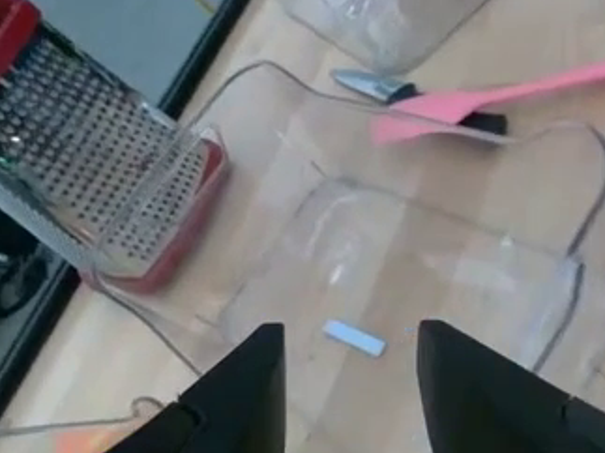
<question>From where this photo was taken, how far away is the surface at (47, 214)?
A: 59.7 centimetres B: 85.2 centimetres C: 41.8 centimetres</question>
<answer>C: 41.8 centimetres</answer>
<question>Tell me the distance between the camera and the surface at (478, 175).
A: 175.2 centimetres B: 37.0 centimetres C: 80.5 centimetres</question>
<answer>B: 37.0 centimetres</answer>
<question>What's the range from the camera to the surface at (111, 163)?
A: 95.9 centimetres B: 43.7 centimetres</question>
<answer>B: 43.7 centimetres</answer>
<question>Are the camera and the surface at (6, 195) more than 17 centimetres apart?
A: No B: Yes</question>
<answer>B: Yes</answer>
